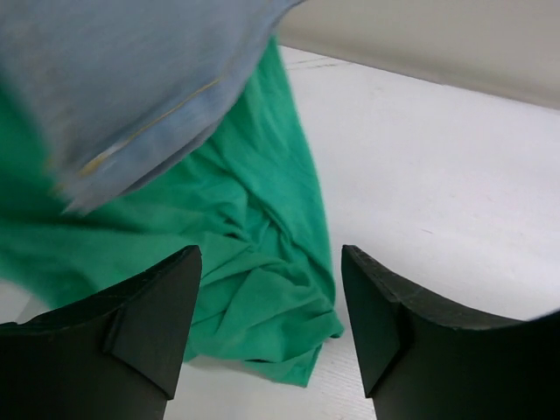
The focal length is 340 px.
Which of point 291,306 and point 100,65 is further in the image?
point 291,306

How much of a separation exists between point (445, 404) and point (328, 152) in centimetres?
39.2

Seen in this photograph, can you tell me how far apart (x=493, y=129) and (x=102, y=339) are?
0.543 meters

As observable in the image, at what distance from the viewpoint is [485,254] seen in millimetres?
368

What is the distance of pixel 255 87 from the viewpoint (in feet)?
1.173

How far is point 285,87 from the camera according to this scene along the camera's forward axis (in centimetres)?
38.9

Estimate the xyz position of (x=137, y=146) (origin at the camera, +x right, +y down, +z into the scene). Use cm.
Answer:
(-4.1, -1.9, 9.7)

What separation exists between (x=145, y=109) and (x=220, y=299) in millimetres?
200

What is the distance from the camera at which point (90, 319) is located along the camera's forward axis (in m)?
0.072

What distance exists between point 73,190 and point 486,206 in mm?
431

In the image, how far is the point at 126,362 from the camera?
8.1cm

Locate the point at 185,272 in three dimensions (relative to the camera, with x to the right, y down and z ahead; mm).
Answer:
(-36, 22, 129)

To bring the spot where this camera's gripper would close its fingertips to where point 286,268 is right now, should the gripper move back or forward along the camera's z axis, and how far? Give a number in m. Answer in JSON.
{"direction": "forward", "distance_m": 0.153}

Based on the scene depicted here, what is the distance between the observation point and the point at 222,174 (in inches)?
14.69

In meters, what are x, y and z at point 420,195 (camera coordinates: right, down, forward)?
(0.164, -0.023, 0.406)

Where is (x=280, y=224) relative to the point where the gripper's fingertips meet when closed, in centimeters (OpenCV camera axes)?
(0.4, -0.6, 20.8)

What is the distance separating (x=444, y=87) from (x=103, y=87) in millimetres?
547

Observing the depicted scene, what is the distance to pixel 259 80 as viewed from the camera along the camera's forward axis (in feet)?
1.189

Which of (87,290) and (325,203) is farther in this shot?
(325,203)

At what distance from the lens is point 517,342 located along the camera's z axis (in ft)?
0.138

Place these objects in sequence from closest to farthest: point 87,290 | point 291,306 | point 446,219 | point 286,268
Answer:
point 87,290 → point 291,306 → point 286,268 → point 446,219

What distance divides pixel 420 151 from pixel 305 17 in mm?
283

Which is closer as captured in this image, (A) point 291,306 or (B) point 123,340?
(B) point 123,340

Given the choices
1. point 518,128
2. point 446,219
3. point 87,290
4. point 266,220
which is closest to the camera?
point 87,290

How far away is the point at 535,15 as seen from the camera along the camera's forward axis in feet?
1.438

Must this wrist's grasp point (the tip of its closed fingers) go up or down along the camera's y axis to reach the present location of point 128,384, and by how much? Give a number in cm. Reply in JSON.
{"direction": "down", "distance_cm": 2.4}

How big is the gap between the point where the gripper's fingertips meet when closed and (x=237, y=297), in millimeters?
135
